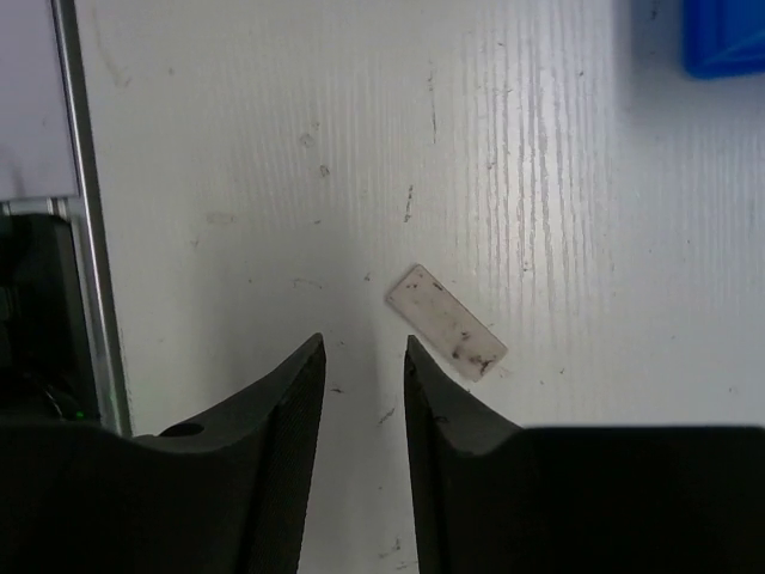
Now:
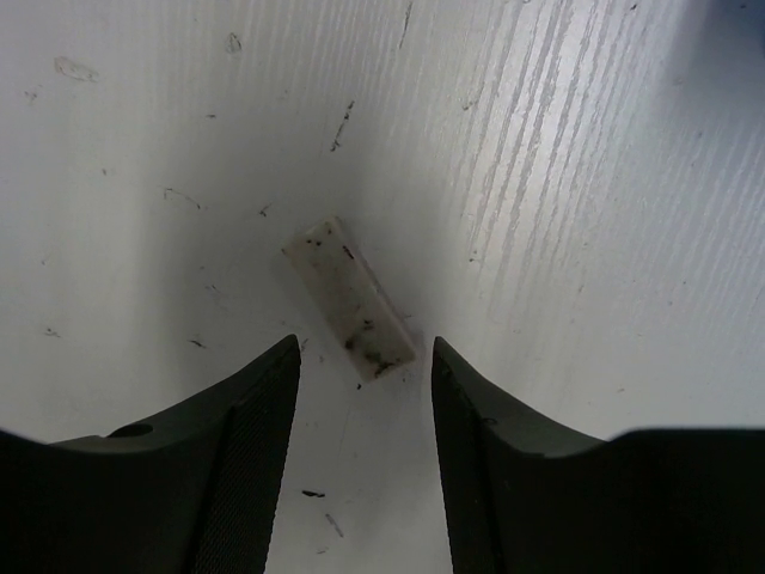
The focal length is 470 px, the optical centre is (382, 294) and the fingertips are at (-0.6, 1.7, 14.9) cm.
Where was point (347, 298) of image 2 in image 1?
[445, 320]
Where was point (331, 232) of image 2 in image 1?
[422, 275]
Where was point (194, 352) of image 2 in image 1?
[336, 398]
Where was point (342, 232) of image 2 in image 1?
[429, 274]
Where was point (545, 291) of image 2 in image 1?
[587, 277]
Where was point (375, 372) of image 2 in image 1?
[480, 370]
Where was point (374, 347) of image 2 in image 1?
[474, 351]
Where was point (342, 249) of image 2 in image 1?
[433, 285]
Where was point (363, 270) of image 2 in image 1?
[451, 297]
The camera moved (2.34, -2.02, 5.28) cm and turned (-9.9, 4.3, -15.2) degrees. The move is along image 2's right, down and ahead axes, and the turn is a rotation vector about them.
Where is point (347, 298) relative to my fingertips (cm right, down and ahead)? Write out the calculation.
In image 1: (445, 320)
Lens distortion: small
Corrected for the turn = (445, 320) rotated by (9.9, -4.3, 15.2) degrees = (412, 250)
Shift in x = 412 - 347 = 65 px
Pixels from centre = 412 - 382 = 30 px
Depth = (focal length × move right - pixels from centre × move ahead) / shift = (470 × 2.34 - 30 × 5.28) / 65 = (1099.8 - 158.4) / 65 = 941.4 / 65 = 14.5 cm
Right of the camera = (x - centre x) × depth / focal length = (347 - 382) × 14.5 / 470 = -1.1 cm
Down from the camera = (y - centre y) × depth / focal length = (298 - 294) × 14.5 / 470 = 0.1 cm
Offset = (right, down, depth) - fingertips = (-1.1, 0.1, 14.5) - (-0.6, 1.7, 14.9) = (-0.5, -1.6, -0.4) cm
If I closed now, would that point be between the fingertips? maybe
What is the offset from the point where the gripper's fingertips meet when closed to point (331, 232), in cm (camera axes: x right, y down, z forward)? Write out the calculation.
In image 1: (422, 275)
Lens distortion: small
Corrected for the turn = (422, 275) rotated by (9.9, -4.3, 15.2) degrees = (402, 200)
Shift in x = 402 - 331 = 71 px
Pixels from centre = 402 - 382 = 20 px
Depth = (focal length × move right - pixels from centre × move ahead) / shift = (470 × 2.34 - 20 × 5.28) / 71 = (1099.8 - 105.6) / 71 = 994.2 / 71 = 14.0 cm
Right of the camera = (x - centre x) × depth / focal length = (331 - 382) × 14.0 / 470 = -1.5 cm
Down from the camera = (y - centre y) × depth / focal length = (232 - 294) × 14.0 / 470 = -1.8 cm
Offset = (right, down, depth) - fingertips = (-1.5, -1.8, 14.0) - (-0.6, 1.7, 14.9) = (-0.9, -3.5, -0.9) cm
If I closed now, would that point be between the fingertips? no
